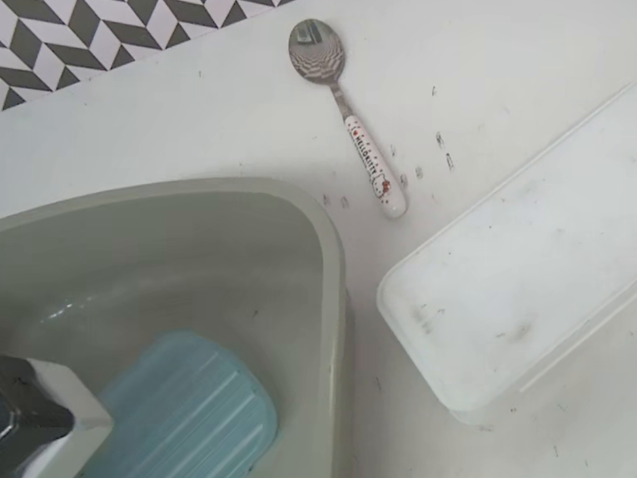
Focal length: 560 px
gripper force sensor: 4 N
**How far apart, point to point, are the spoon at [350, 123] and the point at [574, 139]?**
~15.0 cm

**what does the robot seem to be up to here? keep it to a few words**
moving items into or out of a basin

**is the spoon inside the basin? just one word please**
no

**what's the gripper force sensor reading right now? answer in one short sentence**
the gripper force sensor reads 4 N.

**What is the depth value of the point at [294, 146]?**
~41.1 cm

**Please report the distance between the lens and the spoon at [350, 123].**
~39.0 cm

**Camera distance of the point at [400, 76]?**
~40.9 cm

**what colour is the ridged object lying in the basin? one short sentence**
the ridged object is light blue.

